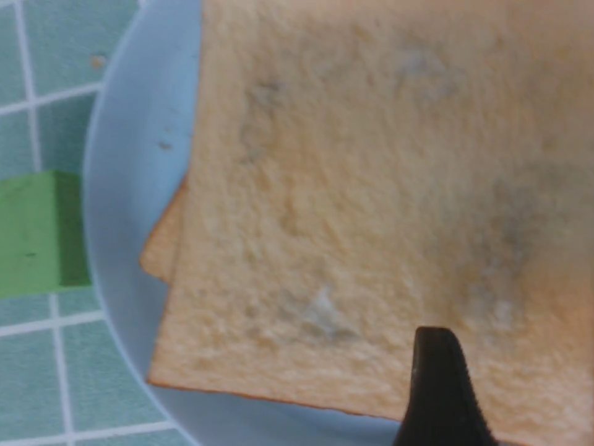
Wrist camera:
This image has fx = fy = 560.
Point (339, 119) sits 0.145 m from the camera.
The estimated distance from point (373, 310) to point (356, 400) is 0.023 m.
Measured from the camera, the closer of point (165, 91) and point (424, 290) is point (424, 290).
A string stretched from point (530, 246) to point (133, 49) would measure 0.134 m.
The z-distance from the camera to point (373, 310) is 0.139 m.
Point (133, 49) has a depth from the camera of 0.183 m.
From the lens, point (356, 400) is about 0.139 m away.
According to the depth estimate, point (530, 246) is 0.130 m from the camera.
